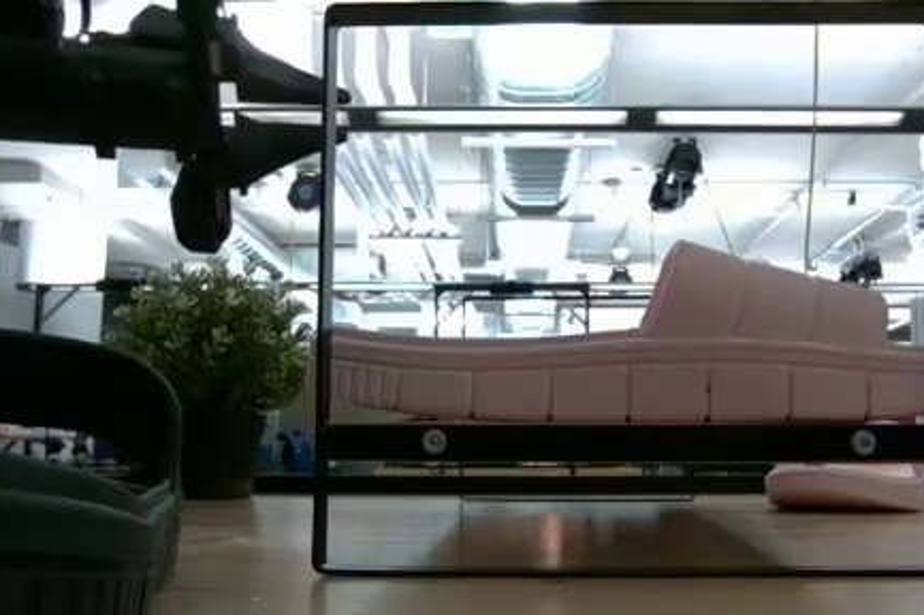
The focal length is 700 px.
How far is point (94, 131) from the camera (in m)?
0.390
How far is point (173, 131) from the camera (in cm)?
40.3
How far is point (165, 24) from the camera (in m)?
0.431
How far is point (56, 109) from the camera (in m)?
0.376
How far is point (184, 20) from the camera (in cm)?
36.3
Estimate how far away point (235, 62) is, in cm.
38.7
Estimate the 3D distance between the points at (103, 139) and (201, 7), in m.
0.098
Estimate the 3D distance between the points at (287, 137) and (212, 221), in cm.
7.2
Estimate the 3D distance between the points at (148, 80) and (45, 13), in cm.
7.8
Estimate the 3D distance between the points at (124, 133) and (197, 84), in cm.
10.1
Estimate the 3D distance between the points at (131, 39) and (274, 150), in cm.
9.6
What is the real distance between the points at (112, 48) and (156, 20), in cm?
5.9
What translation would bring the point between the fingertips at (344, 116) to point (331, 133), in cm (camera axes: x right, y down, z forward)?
-0.9, 1.1, 0.2
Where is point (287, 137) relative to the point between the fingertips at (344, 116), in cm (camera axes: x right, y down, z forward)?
-3.5, 1.7, -0.9
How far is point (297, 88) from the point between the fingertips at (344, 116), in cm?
4.4
